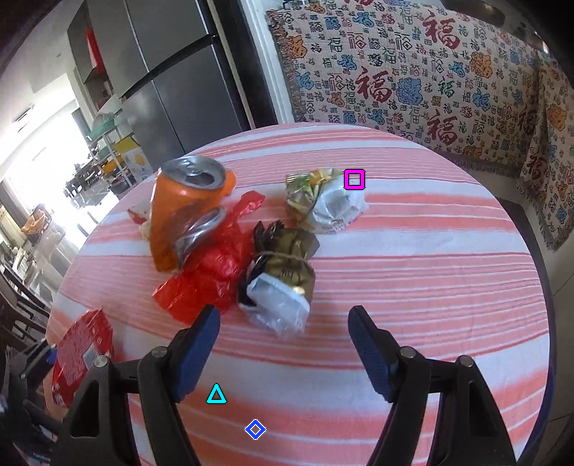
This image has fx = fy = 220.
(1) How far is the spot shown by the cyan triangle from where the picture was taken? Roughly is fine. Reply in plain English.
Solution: The spot shown by the cyan triangle lies at roughly 12 cm from the camera.
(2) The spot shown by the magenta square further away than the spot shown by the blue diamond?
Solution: Yes
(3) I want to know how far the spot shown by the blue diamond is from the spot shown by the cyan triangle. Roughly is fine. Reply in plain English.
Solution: In the real scene, the spot shown by the blue diamond and the spot shown by the cyan triangle are separated by 4 cm, point to point.
